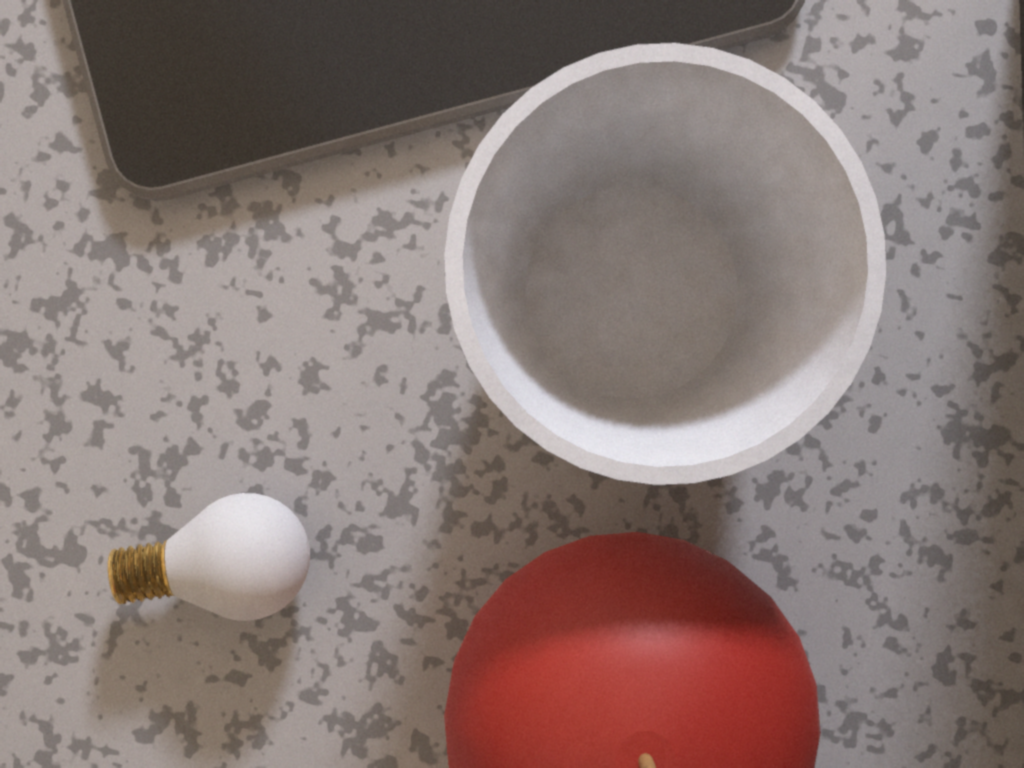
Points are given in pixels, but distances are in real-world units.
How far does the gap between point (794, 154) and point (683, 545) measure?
7.6 centimetres

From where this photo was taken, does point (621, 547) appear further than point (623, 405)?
No

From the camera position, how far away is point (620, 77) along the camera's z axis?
0.846 feet

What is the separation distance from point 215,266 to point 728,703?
0.144m

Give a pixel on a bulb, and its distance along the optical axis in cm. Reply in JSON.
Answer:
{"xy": [221, 560], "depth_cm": 30.2}

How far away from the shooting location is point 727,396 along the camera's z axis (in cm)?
29.3

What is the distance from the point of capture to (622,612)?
26.9 centimetres

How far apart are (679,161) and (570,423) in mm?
65

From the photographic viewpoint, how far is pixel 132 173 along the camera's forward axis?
320mm

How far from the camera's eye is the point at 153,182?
320mm

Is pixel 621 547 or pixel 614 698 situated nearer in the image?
pixel 614 698

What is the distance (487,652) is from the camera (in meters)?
0.278

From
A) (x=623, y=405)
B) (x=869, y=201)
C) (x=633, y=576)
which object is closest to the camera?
(x=869, y=201)

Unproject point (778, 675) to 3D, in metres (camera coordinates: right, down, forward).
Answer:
(0.048, 0.052, 0.272)

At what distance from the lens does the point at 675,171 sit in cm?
31.0

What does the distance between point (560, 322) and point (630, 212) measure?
1.09 inches

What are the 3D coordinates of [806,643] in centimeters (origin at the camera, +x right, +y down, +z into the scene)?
(6.3, 5.6, 32.8)

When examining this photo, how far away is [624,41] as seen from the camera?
0.320m
